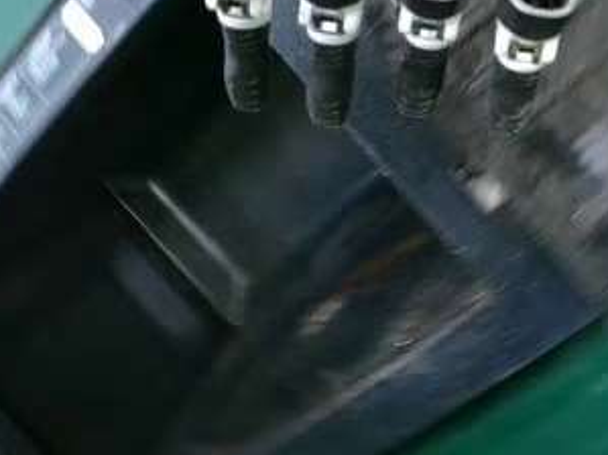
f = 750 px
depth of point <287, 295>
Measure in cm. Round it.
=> 61 cm
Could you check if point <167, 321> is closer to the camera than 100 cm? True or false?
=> true
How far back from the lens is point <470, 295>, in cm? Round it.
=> 32 cm
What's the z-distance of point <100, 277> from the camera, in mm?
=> 570 mm
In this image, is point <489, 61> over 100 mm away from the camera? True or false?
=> true
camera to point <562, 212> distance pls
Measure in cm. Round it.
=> 26 cm
